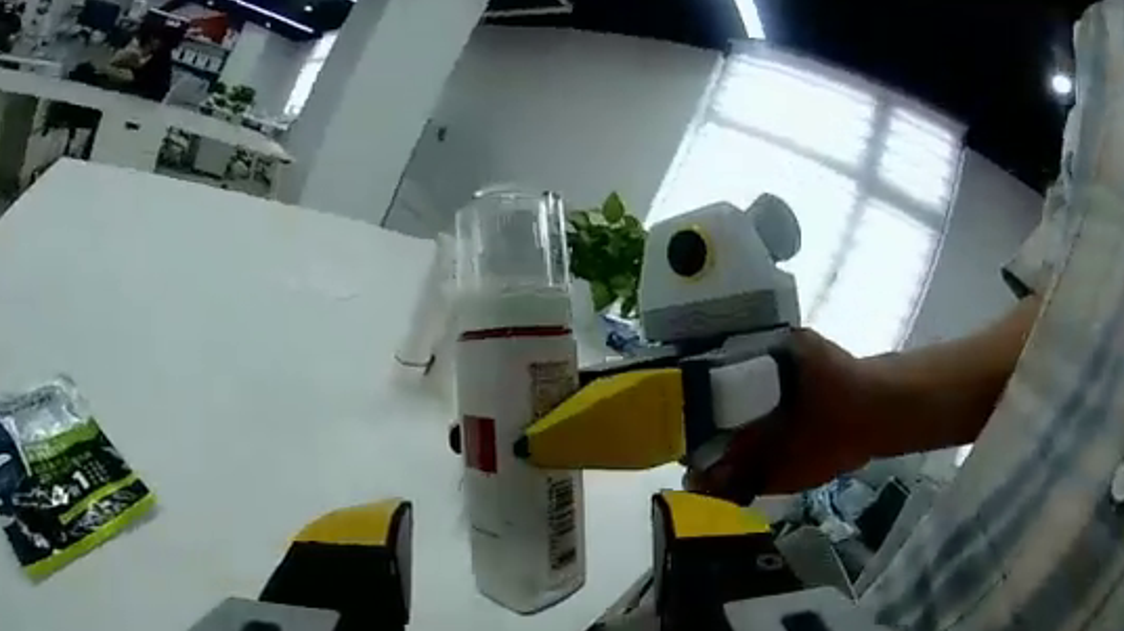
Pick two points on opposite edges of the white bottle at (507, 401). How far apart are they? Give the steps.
Actual size ≈ 2.7 cm
Edges: (458, 403), (561, 399)
Size in the image = √((561 - 458)² + (403 - 399)²) = 103 px
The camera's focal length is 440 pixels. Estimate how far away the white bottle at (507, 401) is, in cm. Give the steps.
Depth = focal length × actual size / size in the image = 440 × 2.7 / 103 = 11.5 cm
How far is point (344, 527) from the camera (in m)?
0.087
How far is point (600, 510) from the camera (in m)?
0.426
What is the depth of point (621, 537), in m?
0.389
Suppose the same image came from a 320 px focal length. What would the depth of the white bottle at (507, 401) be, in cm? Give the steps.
Depth = focal length × actual size / size in the image = 320 × 2.7 / 103 = 8.4 cm
